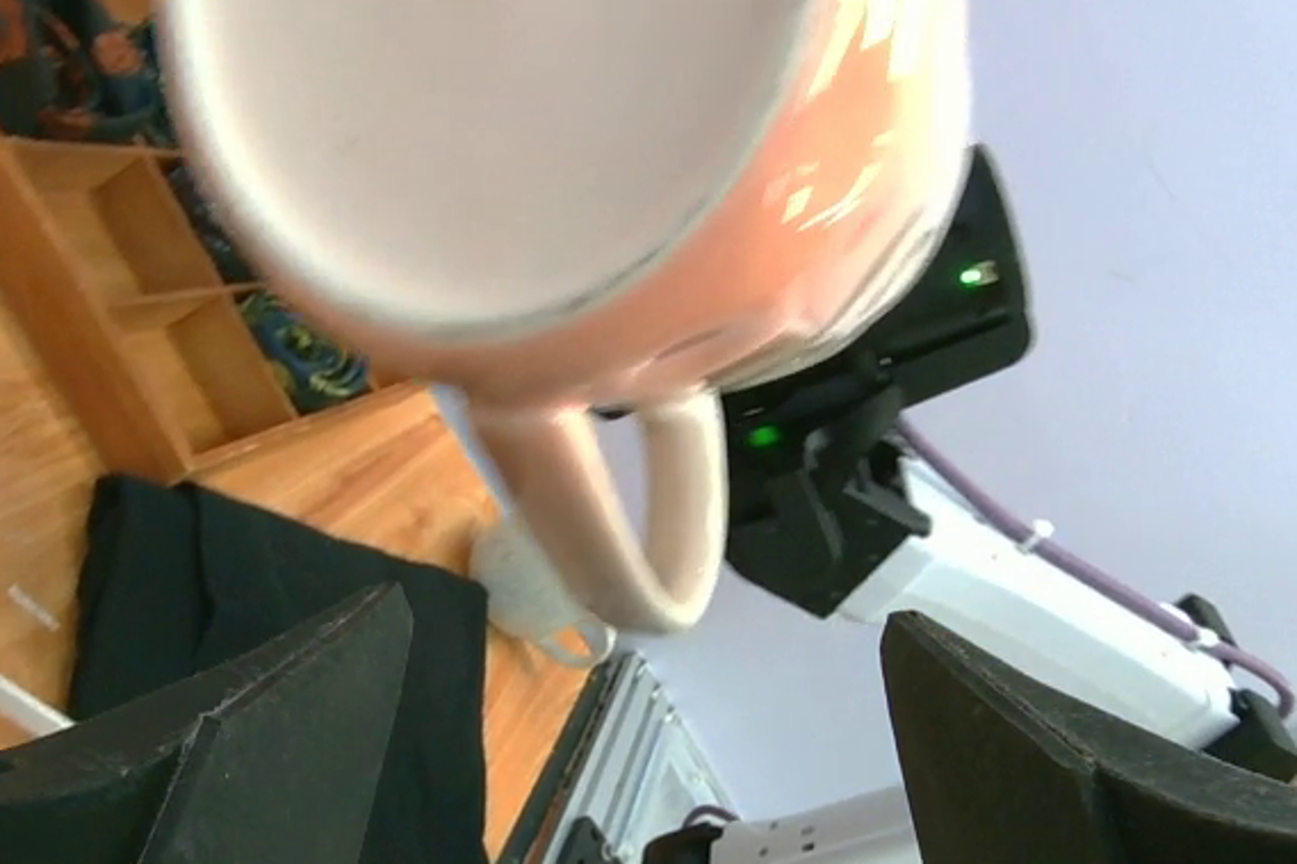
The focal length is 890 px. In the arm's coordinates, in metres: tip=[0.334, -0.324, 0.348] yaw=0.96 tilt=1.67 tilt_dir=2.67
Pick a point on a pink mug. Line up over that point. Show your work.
Pink mug: at (566, 153)
Going straight down, the gripper lands at: (640, 613)
Error right in the image: about -0.070 m
Error up in the image: about -0.016 m, after correcting for the viewing angle (in raw pixels, the point is above the landing spot)
Image right, in the arm's axes = (cos(yaw), sin(yaw)) = (cos(0.96), sin(0.96)) = (0.574, 0.819)
Image up, in the arm's axes = (-sin(yaw), cos(yaw)) = (-0.819, 0.574)
Move = error right * image right + error up * image up = -0.070 * (0.574, 0.819) + (-0.016) * (-0.819, 0.574) = (-0.027, -0.067) m
Target = tip + move = (0.334, -0.324) + (-0.027, -0.067) = (0.307, -0.391) m
Length of the move = sqrt((-0.027)^2 + (-0.067)^2) = 0.072 m
Lined up to begin with (within 0.02 m)? 0.072 >= 0.02, so no
